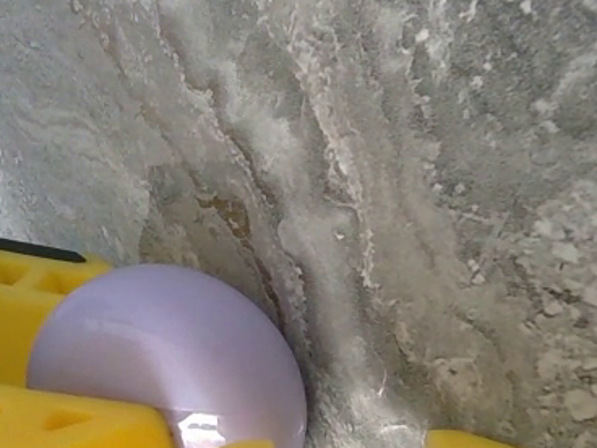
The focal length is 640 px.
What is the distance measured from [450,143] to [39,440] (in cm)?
6.7

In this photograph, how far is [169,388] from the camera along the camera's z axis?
0.098 metres

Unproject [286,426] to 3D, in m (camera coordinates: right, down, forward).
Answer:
(-0.002, 0.032, 0.102)

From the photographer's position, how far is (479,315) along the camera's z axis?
0.269ft

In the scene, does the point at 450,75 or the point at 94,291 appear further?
the point at 94,291

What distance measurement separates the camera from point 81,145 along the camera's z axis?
0.152 m

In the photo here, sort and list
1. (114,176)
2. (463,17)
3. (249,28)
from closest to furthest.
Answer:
(463,17), (249,28), (114,176)

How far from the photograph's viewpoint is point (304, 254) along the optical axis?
0.104 metres

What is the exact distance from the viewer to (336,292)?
0.101 m

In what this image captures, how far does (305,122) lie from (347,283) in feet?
0.084

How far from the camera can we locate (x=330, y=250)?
0.326 feet

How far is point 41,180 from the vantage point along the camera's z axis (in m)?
0.174

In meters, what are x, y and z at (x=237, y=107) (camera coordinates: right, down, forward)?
(-0.010, -0.020, 0.108)

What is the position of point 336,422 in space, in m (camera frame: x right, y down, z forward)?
(0.007, 0.034, 0.108)

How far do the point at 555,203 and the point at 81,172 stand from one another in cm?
11.7

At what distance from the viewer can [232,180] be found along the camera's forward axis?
113 mm

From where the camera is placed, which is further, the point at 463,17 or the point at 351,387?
the point at 351,387

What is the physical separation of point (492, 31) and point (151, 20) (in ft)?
0.232

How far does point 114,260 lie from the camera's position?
0.153 meters

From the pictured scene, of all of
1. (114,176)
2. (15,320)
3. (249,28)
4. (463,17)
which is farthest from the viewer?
(114,176)

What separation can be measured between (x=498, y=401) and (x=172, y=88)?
7.9 cm

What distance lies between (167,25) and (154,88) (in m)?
0.013

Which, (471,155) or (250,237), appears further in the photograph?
(250,237)
